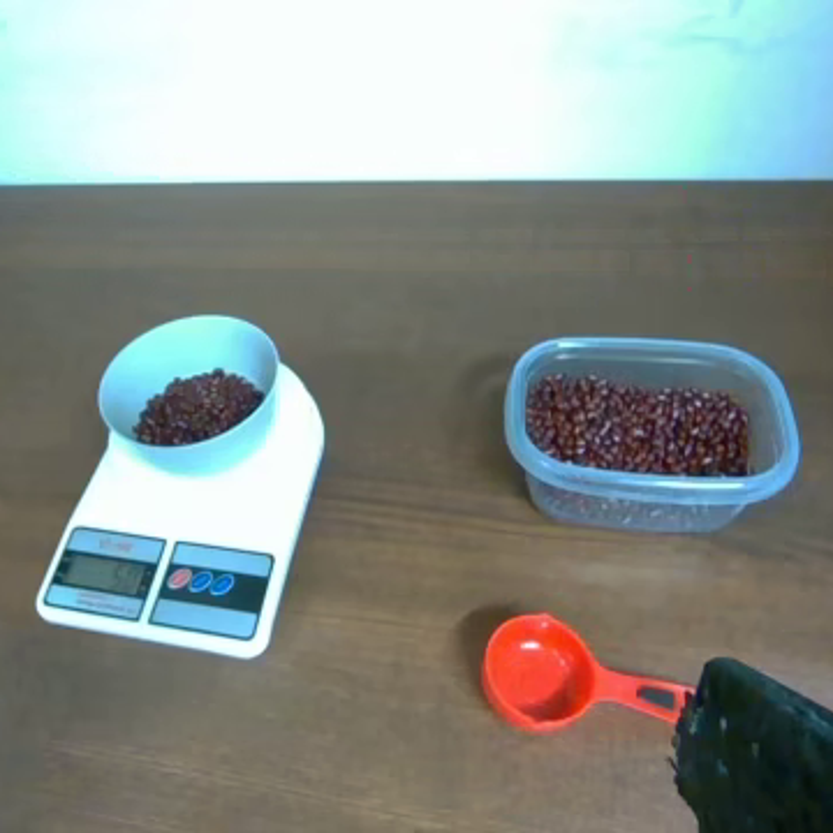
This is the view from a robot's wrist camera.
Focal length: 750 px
- How far is the scale at pixel (167,570) from my fingertips? [meters] Roughly is fine. Number only.
= 0.40
- I want to know the distance between the gripper fingertips and the scoop at pixel (549,681). [meters] Roughly is fine. Number only.
= 0.35
